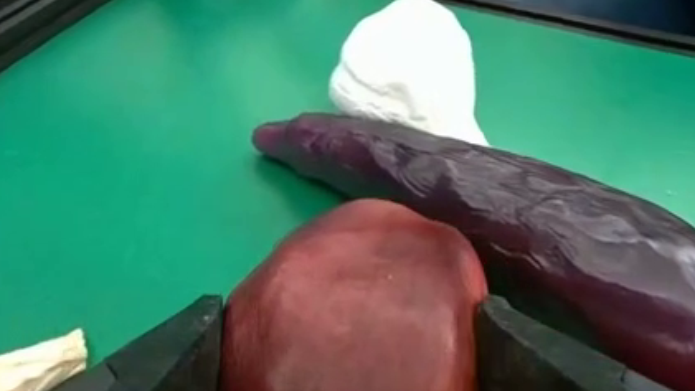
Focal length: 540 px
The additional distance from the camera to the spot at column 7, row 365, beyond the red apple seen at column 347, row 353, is 2.1 inches.
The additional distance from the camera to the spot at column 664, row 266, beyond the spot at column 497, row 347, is 1.6 inches.
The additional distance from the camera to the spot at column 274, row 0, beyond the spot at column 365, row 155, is 5.0 inches.
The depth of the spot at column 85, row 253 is 7.4 inches.
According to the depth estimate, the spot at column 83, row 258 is 7.3 inches from the camera.
